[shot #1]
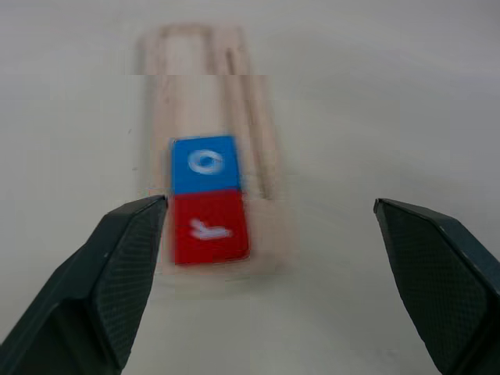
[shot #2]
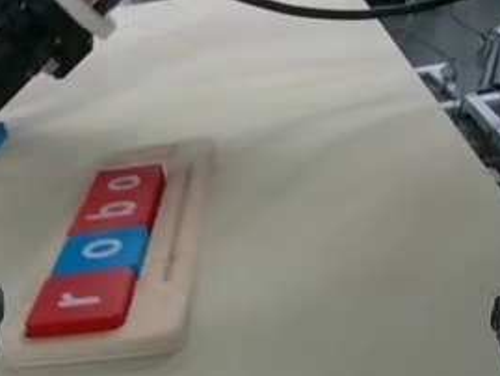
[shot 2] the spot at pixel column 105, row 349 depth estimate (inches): 7.9
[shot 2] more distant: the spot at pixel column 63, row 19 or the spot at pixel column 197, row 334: spot at pixel column 63, row 19
